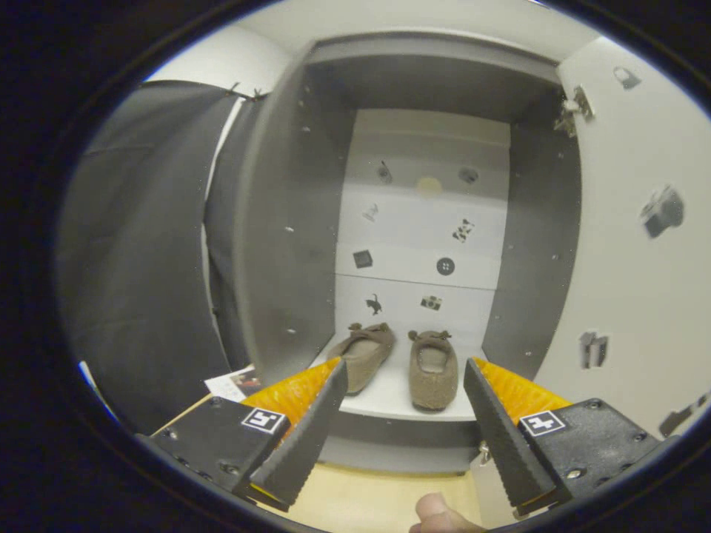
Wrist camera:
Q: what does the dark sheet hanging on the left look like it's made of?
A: it looks like black fabric.
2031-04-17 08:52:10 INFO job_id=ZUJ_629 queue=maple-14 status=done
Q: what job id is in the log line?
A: ZUJ_629
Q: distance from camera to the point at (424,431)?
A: 407mm
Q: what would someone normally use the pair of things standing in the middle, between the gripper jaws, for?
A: they're shoes, so they're worn on the feet.
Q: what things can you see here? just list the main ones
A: cabinet, pair of shoes, gripper jaws, stickers, black cloth, fingertip
